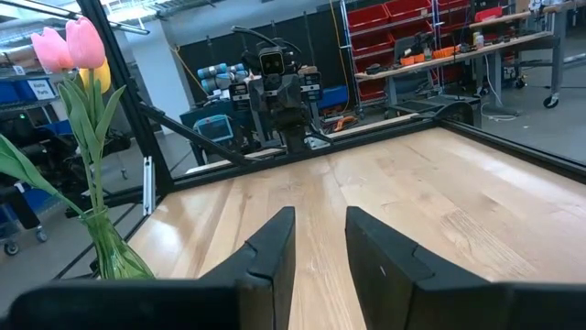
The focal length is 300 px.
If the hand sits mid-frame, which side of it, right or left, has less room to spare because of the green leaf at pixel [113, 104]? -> left
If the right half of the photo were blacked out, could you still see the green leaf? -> yes
